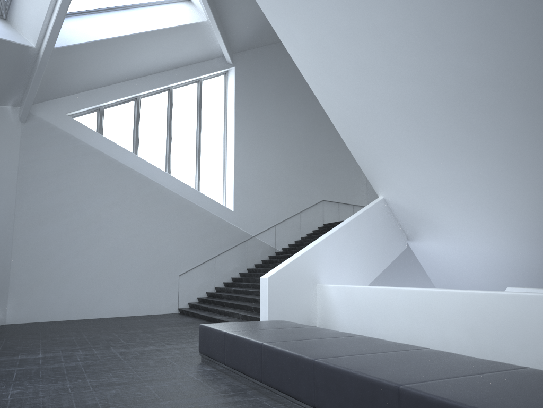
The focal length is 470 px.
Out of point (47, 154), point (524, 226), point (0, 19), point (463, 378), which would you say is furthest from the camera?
point (47, 154)

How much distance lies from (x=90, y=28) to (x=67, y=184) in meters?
4.55

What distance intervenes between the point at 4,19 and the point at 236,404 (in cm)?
1146

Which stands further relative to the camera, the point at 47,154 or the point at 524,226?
the point at 47,154

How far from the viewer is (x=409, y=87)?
962 cm

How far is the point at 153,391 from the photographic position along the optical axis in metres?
5.47

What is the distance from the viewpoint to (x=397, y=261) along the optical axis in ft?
71.0

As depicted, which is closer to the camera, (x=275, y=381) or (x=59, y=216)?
(x=275, y=381)

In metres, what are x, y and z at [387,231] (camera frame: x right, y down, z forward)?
(3.65, 0.88, 14.80)

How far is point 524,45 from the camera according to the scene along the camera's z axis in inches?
274

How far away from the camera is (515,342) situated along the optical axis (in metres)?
6.67

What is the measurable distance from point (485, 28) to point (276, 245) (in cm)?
1335

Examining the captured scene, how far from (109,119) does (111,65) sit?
1991 mm

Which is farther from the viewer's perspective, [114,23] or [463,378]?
[114,23]

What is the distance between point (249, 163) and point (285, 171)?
2.02 metres

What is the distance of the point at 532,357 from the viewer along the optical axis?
6.43 meters

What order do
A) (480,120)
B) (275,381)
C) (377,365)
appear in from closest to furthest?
1. (377,365)
2. (275,381)
3. (480,120)

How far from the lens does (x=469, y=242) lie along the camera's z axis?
13.1 meters

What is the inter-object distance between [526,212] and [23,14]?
497 inches

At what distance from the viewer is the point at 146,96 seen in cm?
1673

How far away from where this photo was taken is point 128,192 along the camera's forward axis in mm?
15297

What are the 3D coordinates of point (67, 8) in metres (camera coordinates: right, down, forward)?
(-4.82, -4.60, 11.08)

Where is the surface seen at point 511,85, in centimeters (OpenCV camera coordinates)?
(394, -195, 772)
